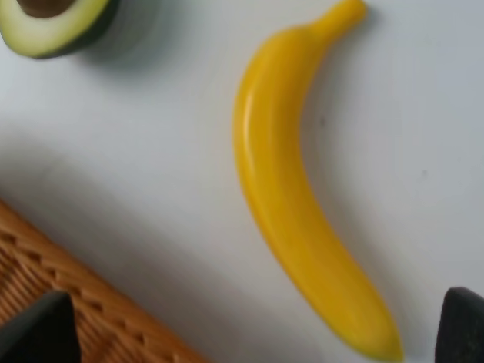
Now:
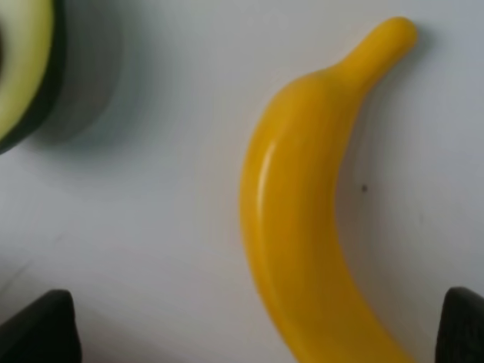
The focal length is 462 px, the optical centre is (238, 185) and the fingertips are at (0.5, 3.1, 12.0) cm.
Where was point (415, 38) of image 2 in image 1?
[365, 13]
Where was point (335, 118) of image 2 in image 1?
[303, 55]
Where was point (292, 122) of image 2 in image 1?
[273, 53]
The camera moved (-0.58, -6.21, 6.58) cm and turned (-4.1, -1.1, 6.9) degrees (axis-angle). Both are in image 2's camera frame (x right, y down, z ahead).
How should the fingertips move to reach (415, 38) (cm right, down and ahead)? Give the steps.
In image 1: (365, 13)
Lens distortion: small
Corrected for the turn = (365, 13) rotated by (4.1, 1.1, -6.9) degrees = (354, -42)
Disparity in y = -42 - 38 = -80 px
Pixels from centre = -42 - 185 = -227 px
Depth = (focal length * move down - pixels from centre * move ahead) / disparity = (462 * (-6.21) - (-227) * 6.58) / (-80) = (-2869.02 - (-1493.66)) / (-80) = -1375.36 / (-80) = 17.2 cm
Right of the camera = (x - centre x) * depth / focal length = (415 - 238) * 17.2 / 462 = 6.6 cm
Down from the camera = (y - centre y) * depth / focal length = (38 - 185) * 17.2 / 462 = -5.5 cm
From the fingertips = (right, down, depth) - fingertips = (6.6, -5.5, 17.2) - (0.5, 3.1, 12.0) = (6.1, -8.6, 5.2) cm
If I closed now, would that point be between the fingertips? no
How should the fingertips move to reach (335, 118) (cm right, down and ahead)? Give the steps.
In image 1: (303, 55)
Lens distortion: small
Corrected for the turn = (303, 55) rotated by (4.1, 1.1, -6.9) degrees = (295, 11)
Disparity in y = 11 - 118 = -107 px
Pixels from centre = 11 - 185 = -174 px
Depth = (focal length * move down - pixels from centre * move ahead) / disparity = (462 * (-6.21) - (-174) * 6.58) / (-107) = (-2869.02 - (-1144.92)) / (-107) = -1724.1 / (-107) = 16.1 cm
Right of the camera = (x - centre x) * depth / focal length = (335 - 238) * 16.1 / 462 = 3.4 cm
Down from the camera = (y - centre y) * depth / focal length = (118 - 185) * 16.1 / 462 = -2.3 cm
From the fingertips = (right, down, depth) - fingertips = (3.4, -2.3, 16.1) - (0.5, 3.1, 12.0) = (2.9, -5.4, 4.1) cm
If I closed now, would that point be between the fingertips? no
